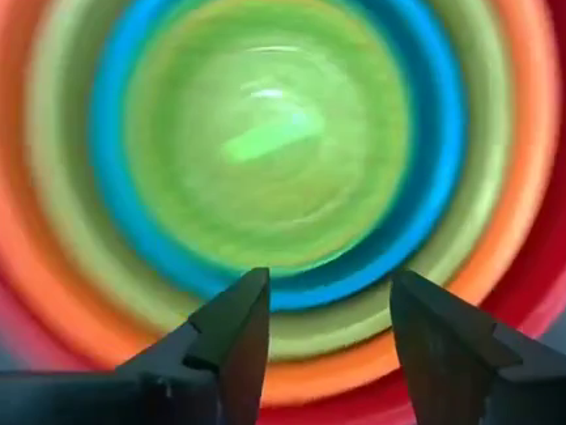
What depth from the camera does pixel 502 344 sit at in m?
0.065

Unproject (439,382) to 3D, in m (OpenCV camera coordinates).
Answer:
(0.028, 0.030, 0.075)

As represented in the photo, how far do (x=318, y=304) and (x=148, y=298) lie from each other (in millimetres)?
75

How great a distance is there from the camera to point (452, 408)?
0.232 feet

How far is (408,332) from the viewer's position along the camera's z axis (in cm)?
8.8

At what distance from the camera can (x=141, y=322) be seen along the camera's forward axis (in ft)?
0.602

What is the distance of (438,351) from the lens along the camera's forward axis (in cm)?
7.5

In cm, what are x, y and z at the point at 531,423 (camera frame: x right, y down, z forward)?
(3.0, 2.6, 5.1)

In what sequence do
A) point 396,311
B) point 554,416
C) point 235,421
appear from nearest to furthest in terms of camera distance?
point 554,416 < point 235,421 < point 396,311

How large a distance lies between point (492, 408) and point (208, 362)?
0.041m

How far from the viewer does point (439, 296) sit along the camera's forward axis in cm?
8.5

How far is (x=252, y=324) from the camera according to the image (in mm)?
79

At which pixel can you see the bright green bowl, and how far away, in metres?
[269, 128], 0.202 metres

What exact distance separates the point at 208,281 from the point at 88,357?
58 mm

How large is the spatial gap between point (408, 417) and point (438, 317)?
0.113 metres

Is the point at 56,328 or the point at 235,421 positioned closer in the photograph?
the point at 235,421

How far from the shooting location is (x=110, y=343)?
17.6 centimetres

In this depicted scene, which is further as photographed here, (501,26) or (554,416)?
(501,26)
